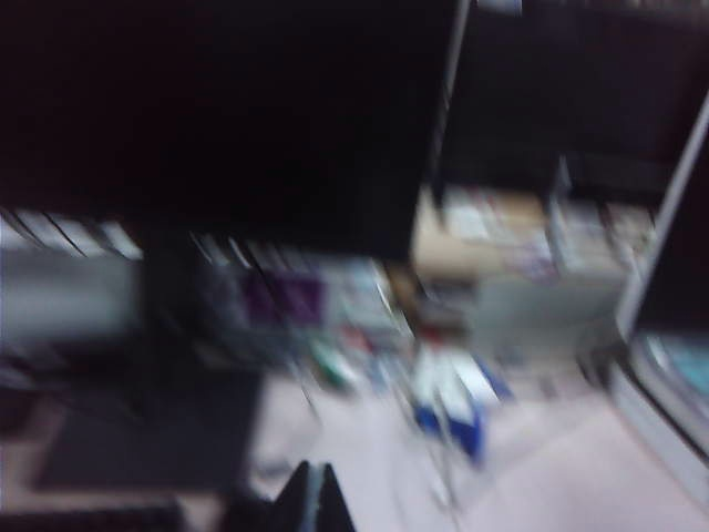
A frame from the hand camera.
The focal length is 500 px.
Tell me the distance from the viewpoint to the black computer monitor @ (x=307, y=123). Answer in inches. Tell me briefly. The black computer monitor @ (x=307, y=123) sits 17.0 in from the camera.
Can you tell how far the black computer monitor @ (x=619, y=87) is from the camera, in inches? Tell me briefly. The estimated depth of the black computer monitor @ (x=619, y=87) from the camera is 31.1 in.
